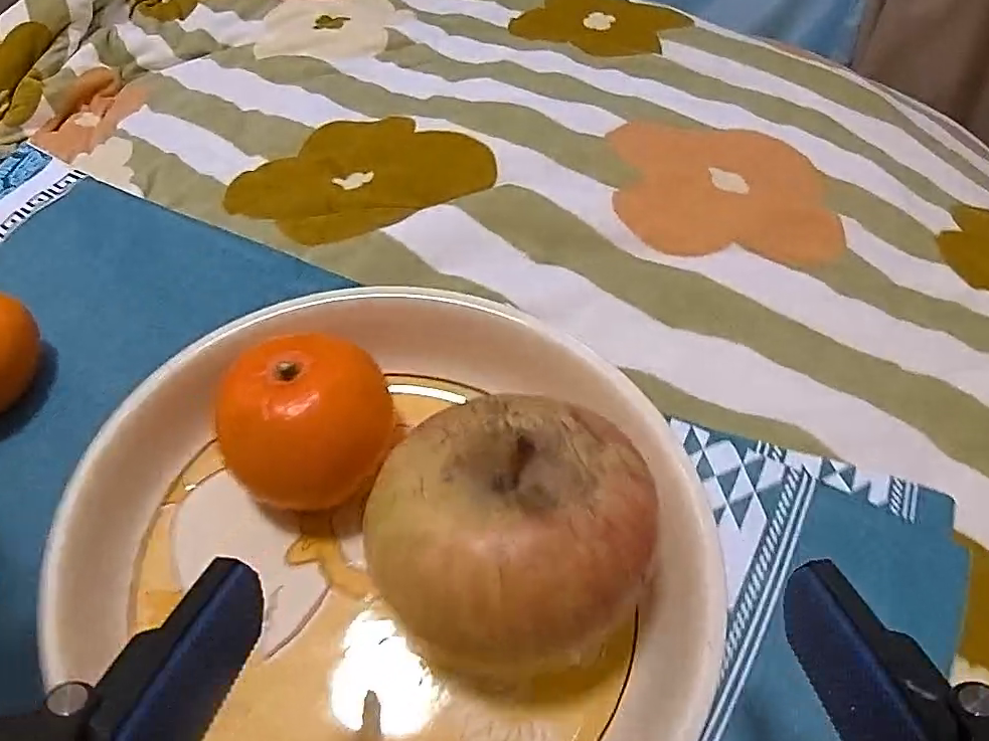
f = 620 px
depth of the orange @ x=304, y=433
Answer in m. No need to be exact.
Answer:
0.16 metres
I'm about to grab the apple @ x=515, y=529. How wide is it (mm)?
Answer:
68 millimetres
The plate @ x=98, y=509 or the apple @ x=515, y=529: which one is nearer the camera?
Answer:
the apple
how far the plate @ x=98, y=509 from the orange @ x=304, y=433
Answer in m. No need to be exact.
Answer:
0.08 metres
